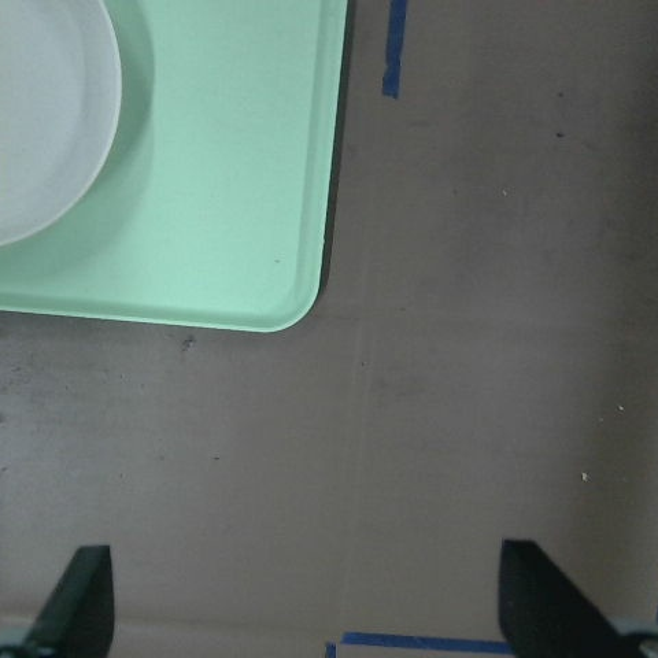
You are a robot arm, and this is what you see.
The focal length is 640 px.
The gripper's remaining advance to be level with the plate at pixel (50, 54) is 24.8cm.
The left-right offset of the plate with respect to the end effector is 13.7cm to the left.
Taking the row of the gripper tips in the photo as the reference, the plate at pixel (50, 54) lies above it.
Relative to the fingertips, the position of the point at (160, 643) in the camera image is lower.
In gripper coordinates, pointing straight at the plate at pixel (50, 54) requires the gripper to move up.
